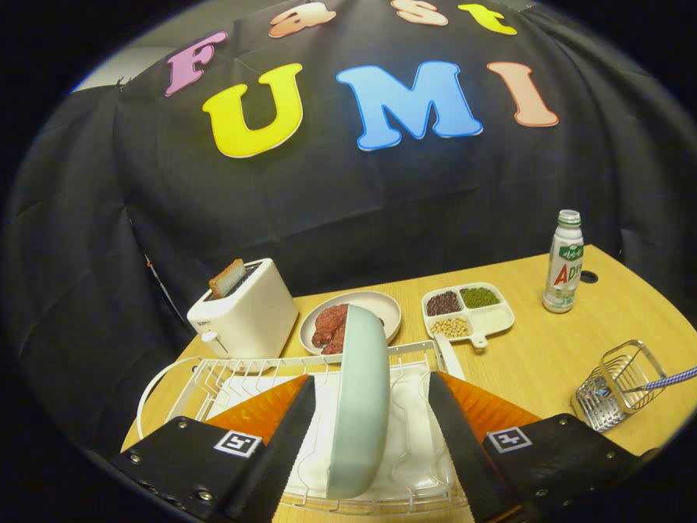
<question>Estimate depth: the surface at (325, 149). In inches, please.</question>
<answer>23.8</answer>
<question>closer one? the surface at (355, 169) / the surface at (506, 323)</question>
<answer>surface at (506, 323)</answer>
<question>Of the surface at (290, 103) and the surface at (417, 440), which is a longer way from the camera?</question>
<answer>surface at (290, 103)</answer>
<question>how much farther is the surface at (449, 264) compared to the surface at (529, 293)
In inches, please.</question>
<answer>11.7</answer>
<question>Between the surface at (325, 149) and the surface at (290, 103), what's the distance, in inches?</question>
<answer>7.8</answer>
